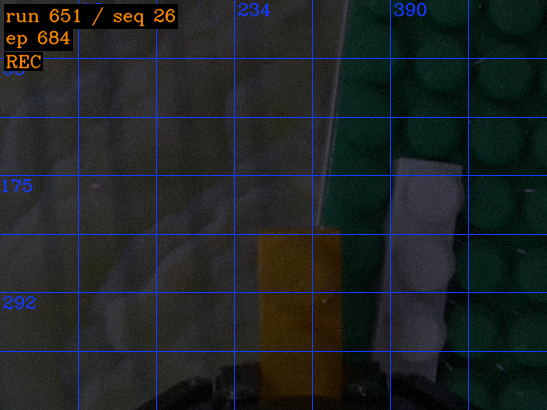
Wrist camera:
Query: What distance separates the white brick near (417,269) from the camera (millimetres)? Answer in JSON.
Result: {"answer_mm": 298}
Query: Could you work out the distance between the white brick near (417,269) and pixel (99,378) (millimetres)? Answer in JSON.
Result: {"answer_mm": 194}
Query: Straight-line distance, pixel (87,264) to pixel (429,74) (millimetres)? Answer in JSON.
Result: {"answer_mm": 212}
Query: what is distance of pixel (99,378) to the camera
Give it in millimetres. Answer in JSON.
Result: {"answer_mm": 381}
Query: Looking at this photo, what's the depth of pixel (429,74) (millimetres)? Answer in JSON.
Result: {"answer_mm": 311}
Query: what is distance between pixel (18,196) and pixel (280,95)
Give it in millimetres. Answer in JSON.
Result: {"answer_mm": 155}
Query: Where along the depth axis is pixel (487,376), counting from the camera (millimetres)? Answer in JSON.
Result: {"answer_mm": 320}
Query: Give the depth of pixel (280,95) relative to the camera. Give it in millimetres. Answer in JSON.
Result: {"answer_mm": 376}
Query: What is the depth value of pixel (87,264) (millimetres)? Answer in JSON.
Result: {"answer_mm": 379}
